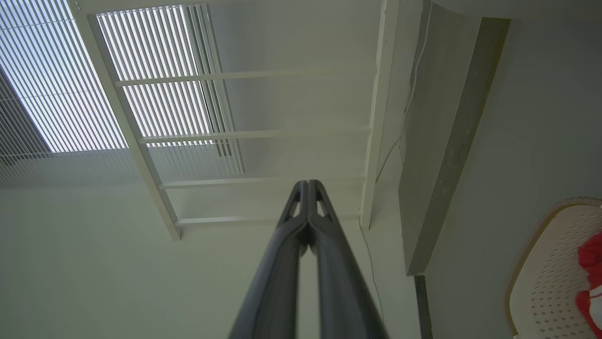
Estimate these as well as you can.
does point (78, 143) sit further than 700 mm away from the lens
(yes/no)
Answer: yes
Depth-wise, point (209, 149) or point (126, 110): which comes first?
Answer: point (126, 110)
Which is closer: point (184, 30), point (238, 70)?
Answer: point (184, 30)
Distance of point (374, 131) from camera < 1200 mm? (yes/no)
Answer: yes
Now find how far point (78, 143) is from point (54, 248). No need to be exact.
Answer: around 520 mm
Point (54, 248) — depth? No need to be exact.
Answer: around 1045 mm
